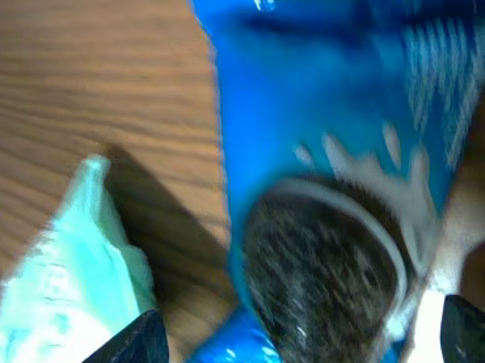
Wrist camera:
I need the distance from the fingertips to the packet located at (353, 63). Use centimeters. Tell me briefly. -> Around 6.1 centimetres, I'd say.
